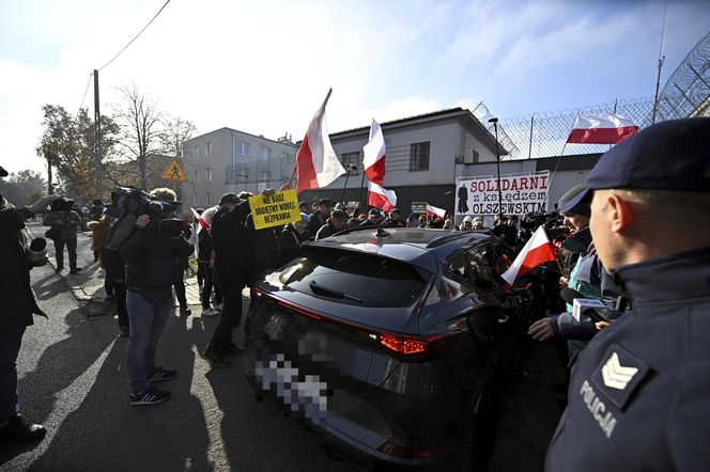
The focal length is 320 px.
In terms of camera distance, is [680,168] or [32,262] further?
[32,262]

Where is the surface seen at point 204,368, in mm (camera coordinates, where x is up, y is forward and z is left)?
(-1454, 3471, 1641)

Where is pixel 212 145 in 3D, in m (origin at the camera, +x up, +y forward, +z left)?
(8.81, 30.98, 13.92)

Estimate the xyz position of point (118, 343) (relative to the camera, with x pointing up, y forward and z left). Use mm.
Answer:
(-1369, 4047, 3017)

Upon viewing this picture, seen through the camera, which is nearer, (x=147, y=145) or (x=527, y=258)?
(x=527, y=258)

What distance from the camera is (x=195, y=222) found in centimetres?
758

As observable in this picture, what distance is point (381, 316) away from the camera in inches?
75.2

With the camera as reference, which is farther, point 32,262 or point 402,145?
point 402,145

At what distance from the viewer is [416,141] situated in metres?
15.2

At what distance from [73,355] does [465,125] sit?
50.1 ft

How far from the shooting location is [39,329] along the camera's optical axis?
4375 millimetres

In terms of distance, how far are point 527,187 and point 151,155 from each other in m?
22.1

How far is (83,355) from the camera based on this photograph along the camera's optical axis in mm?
3705

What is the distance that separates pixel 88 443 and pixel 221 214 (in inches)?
88.6

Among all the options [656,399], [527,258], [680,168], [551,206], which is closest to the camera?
[656,399]

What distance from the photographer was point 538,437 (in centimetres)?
262

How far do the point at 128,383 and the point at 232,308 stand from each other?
1.16 meters

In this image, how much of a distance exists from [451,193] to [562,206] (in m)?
12.7

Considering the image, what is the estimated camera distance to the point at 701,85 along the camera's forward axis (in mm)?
6688

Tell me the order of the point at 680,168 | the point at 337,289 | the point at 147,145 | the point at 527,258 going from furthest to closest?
1. the point at 147,145
2. the point at 527,258
3. the point at 337,289
4. the point at 680,168

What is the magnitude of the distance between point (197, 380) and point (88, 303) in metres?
3.81

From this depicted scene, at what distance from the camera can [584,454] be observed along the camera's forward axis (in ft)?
2.39

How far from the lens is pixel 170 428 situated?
8.29 ft
